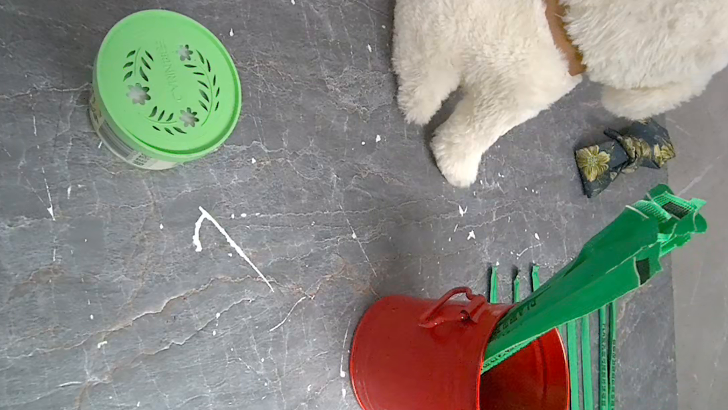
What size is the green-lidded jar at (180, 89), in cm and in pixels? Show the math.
True size: about 6.8 cm
Opposite edges: (92, 89), (240, 89)
Apparent size = 240 - 92 = 148 px
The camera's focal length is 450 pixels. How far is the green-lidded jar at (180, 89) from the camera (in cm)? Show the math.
Depth = focal length * true size / apparent size = 450 * 6.8 / 148 = 20.7 cm
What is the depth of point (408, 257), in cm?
36.7
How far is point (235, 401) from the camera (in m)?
0.273
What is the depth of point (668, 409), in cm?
66.0
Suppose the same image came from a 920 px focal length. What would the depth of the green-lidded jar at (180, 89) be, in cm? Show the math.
Depth = focal length * true size / apparent size = 920 * 6.8 / 148 = 42.3 cm
